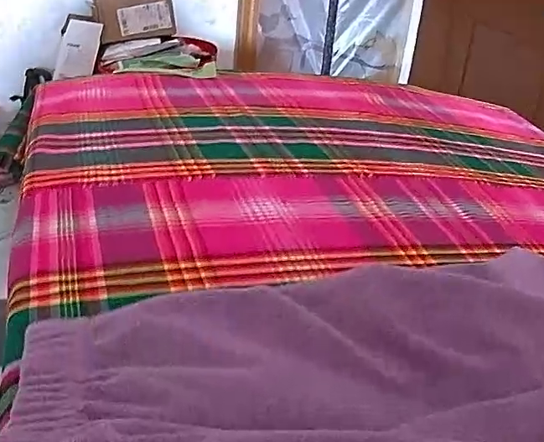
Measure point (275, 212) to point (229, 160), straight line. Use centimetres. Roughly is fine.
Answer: 8 cm.
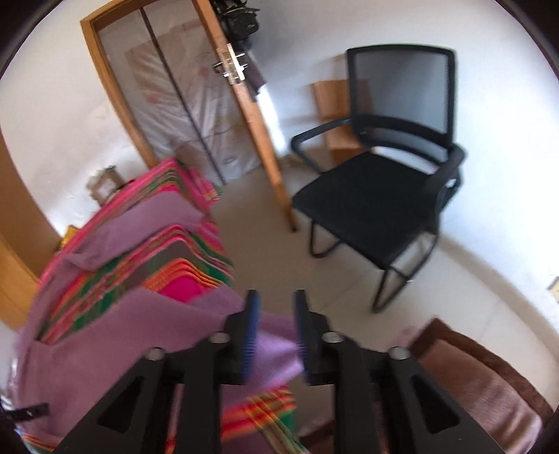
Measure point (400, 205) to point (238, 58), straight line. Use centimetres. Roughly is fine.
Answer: 81 cm.
